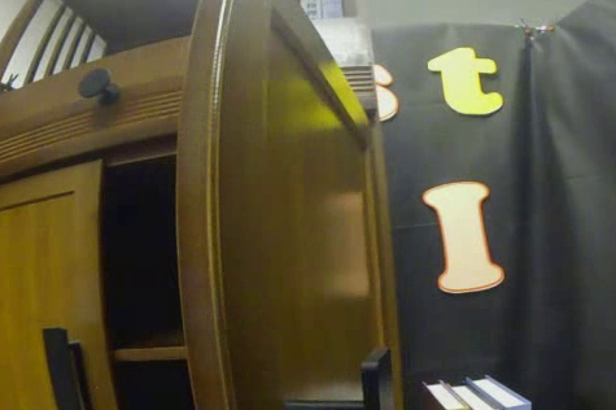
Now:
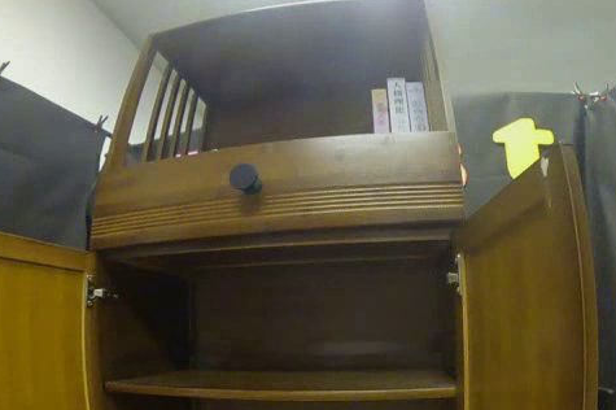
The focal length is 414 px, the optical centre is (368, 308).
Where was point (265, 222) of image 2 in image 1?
[118, 133]
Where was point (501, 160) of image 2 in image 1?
[437, 88]
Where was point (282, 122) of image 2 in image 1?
hidden
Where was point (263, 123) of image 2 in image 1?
hidden
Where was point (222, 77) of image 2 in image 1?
[120, 8]
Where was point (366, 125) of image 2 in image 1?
hidden
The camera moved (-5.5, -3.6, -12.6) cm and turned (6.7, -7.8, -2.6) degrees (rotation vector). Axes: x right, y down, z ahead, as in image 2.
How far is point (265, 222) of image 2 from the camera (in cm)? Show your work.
Same point in image 1: (118, 133)
Lens distortion: too large to triangulate
Estimated depth ≈ 47.2 cm
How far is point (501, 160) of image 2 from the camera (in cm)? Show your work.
Same point in image 1: (437, 88)
Lens distortion: too large to triangulate
Estimated depth ≈ 119.5 cm
